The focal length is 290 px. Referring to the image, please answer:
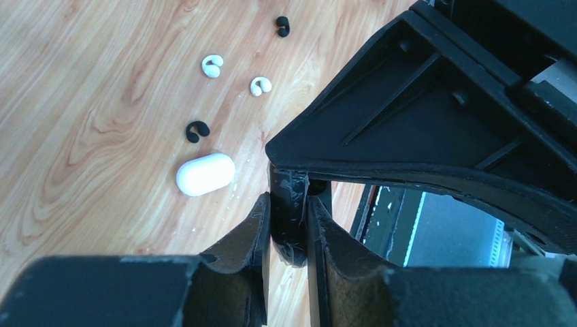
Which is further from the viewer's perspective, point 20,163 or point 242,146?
point 242,146

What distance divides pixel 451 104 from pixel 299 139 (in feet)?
0.201

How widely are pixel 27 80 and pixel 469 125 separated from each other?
1.136 feet

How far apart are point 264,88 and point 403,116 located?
0.296 metres

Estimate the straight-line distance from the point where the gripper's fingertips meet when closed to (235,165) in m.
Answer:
0.234

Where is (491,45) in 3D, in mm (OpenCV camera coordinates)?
(68, -41, 99)

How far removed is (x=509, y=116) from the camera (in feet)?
0.287

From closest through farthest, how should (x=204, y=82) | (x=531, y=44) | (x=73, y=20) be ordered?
(x=531, y=44) → (x=73, y=20) → (x=204, y=82)

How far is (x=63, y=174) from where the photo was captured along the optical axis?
0.901 feet

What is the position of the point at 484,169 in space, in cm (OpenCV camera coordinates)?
(6.2, 0.1, 9.4)

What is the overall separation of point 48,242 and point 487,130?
0.347 meters

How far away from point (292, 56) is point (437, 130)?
0.351 m

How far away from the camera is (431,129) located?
0.356ft

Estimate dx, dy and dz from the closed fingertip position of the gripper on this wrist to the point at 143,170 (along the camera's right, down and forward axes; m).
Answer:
(-0.159, -0.013, 0.163)

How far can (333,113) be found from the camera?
0.414ft

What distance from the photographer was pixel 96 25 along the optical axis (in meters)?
0.291

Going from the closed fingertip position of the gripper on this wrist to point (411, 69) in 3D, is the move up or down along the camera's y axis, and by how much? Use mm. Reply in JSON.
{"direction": "up", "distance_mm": 56}

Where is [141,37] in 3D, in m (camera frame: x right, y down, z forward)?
(-0.163, -0.138, 0.314)

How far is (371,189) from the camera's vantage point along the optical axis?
1.672ft

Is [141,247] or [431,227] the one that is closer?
[141,247]

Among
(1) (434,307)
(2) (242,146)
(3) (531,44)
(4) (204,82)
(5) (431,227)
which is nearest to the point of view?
(1) (434,307)

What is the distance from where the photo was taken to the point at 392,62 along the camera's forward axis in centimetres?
11.9

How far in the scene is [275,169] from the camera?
0.134 m

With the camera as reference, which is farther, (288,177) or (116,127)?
(116,127)

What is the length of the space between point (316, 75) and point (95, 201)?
0.329 meters

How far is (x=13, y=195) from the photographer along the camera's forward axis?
0.838 feet

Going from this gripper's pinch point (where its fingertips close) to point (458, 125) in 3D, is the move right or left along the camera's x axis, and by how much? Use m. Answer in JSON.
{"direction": "right", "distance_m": 0.060}
